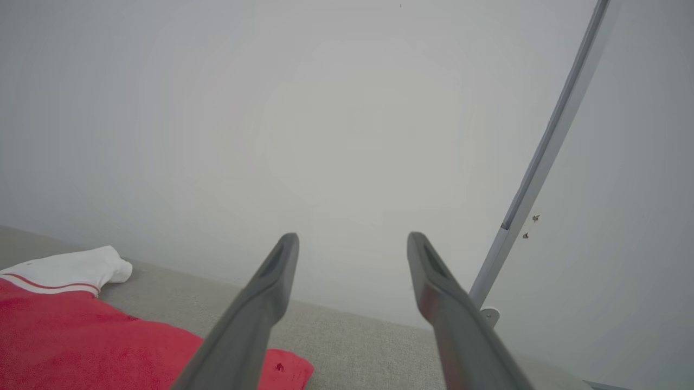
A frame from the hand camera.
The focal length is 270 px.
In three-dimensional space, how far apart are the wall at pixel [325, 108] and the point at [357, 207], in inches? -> 6.8 inches.
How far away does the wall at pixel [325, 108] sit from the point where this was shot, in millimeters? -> 406 millimeters.
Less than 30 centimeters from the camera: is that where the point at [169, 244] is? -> No.
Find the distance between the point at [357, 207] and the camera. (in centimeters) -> 46.8 centimeters.
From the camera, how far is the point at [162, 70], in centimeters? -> 39.8 centimeters.
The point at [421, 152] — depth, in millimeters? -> 423 millimeters.
